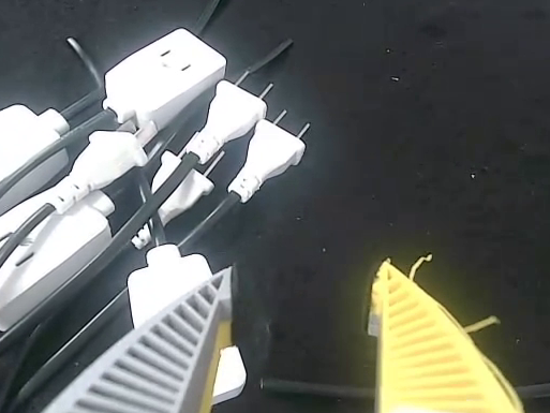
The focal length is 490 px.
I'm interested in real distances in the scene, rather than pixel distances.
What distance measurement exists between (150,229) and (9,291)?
2.02 inches

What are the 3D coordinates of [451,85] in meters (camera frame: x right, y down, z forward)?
(0.098, -0.067, 0.271)

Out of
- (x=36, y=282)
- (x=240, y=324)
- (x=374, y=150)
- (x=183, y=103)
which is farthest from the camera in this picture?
(x=374, y=150)

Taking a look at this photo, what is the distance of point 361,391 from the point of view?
0.590 feet

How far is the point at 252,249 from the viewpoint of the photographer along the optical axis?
8.11 inches

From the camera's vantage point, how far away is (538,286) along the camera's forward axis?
21.0cm

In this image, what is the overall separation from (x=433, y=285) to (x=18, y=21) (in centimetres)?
25.2

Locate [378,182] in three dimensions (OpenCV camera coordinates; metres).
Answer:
(0.049, -0.011, 0.231)

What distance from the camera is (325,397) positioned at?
0.586ft

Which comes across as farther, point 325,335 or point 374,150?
point 374,150

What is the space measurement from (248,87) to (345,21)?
3.23 inches

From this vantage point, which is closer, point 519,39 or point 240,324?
point 240,324

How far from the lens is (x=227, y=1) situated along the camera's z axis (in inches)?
11.43

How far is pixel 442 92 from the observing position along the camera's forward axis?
0.27 metres

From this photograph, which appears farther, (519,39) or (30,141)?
(519,39)

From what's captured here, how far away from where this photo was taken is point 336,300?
0.648ft

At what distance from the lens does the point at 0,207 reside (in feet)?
0.61

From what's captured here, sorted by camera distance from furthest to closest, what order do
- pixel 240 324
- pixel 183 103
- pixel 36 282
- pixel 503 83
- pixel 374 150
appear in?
pixel 503 83 > pixel 374 150 > pixel 183 103 > pixel 240 324 > pixel 36 282

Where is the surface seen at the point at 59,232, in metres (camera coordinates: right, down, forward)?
(-0.076, 0.009, 0.175)

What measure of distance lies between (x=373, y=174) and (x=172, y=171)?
96 millimetres

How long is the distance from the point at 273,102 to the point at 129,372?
0.18m

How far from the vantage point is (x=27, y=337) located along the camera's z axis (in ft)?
0.56

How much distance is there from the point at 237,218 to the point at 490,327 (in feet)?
0.37
